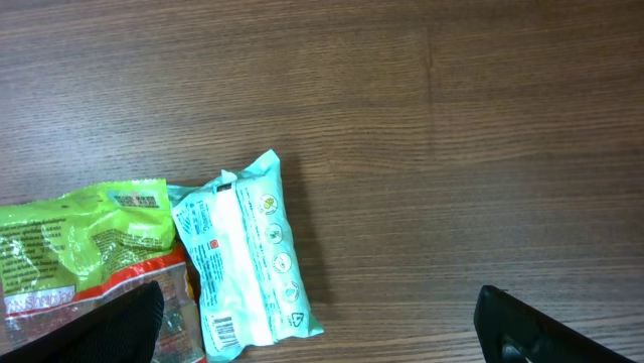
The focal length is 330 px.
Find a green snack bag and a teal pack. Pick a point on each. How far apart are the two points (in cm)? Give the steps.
Green snack bag: pixel (87, 247), depth ≈ 22.6 cm
Teal pack: pixel (247, 256), depth ≈ 20.6 cm
Offset in the image plane ≈ 11.6 cm
Depth offset = 22.6 - 20.6 = 2.0 cm
Total distance = sqrt(offset in the image plane^2 + depth offset^2) = sqrt(11.6^2 + 2.0^2) = 11.8 cm
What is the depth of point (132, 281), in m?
0.209
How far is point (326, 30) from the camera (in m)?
0.236
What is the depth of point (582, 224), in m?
0.229
